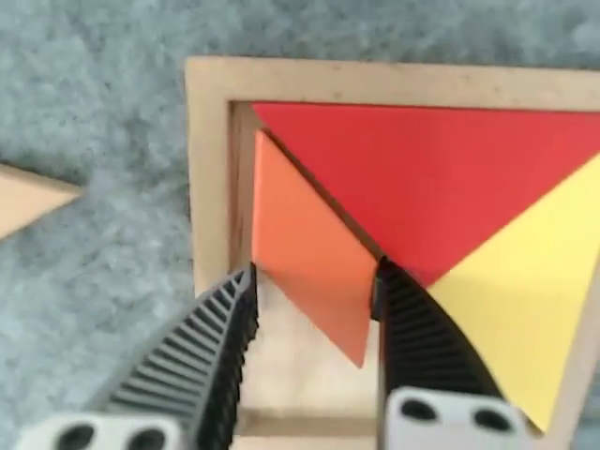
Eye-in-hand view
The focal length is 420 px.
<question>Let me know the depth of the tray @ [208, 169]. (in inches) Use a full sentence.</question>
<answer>The tray @ [208, 169] is at a depth of 4.3 inches.</answer>
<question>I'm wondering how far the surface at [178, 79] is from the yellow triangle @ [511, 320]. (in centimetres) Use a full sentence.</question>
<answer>The yellow triangle @ [511, 320] and the surface at [178, 79] sit about 11.7 centimetres from each other.</answer>
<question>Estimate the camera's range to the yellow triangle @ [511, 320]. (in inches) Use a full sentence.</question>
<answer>The range from the camera to the yellow triangle @ [511, 320] is 5.0 inches.</answer>
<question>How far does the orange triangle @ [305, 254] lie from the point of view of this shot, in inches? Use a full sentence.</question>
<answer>The estimated depth of the orange triangle @ [305, 254] from the camera is 4.7 inches.</answer>
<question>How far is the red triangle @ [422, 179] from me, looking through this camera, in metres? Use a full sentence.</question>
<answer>Relative to the camera, the red triangle @ [422, 179] sits at a depth of 0.112 metres.</answer>
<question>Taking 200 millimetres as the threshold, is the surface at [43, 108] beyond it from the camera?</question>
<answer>No</answer>
